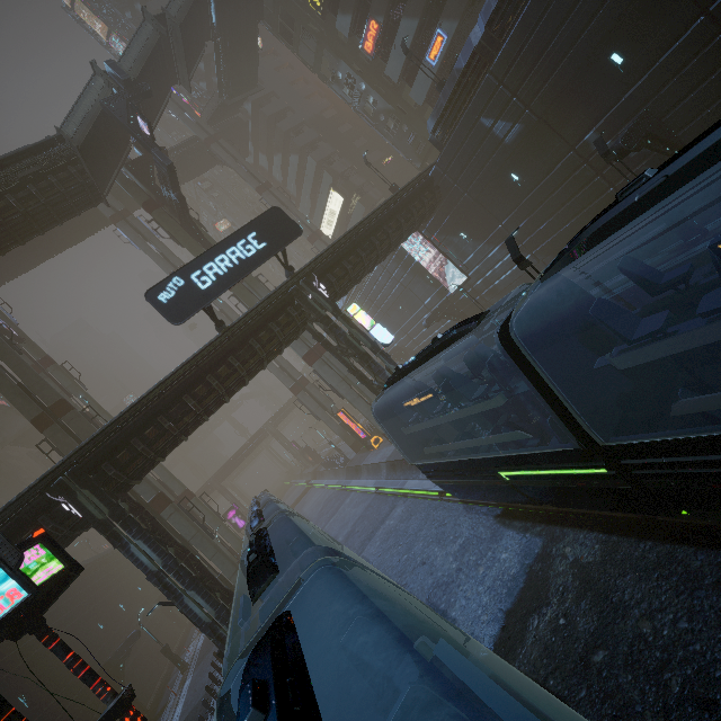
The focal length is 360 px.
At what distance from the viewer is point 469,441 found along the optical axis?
1003 cm

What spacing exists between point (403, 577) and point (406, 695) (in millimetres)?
13815

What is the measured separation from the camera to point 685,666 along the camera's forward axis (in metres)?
5.99

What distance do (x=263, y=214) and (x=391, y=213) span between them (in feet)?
28.8

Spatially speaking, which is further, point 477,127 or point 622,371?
point 477,127

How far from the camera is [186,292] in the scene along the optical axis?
15.6 metres

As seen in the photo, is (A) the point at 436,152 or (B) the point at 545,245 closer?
(B) the point at 545,245

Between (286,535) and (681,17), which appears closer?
(286,535)

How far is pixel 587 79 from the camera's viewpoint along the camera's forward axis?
1666cm

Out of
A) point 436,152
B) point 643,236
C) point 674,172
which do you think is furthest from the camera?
point 436,152

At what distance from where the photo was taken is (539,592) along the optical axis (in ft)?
30.5

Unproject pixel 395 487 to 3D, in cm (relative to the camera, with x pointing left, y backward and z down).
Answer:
(-216, -2194, 771)

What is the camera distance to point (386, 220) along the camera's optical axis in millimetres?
22844

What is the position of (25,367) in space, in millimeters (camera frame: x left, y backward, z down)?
(22167, -23844, 484)

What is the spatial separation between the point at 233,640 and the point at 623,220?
61.3ft

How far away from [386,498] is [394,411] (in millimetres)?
13348

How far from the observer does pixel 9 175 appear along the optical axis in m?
21.7

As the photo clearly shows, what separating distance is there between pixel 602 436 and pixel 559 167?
750 inches

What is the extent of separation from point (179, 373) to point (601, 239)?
54.7 feet

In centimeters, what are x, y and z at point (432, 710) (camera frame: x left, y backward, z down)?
(-58, -293, 284)

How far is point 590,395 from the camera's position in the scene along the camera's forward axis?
6.47 metres

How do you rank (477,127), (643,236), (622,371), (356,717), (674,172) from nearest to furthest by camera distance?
1. (674,172)
2. (356,717)
3. (622,371)
4. (643,236)
5. (477,127)

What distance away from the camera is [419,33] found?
93.8 ft
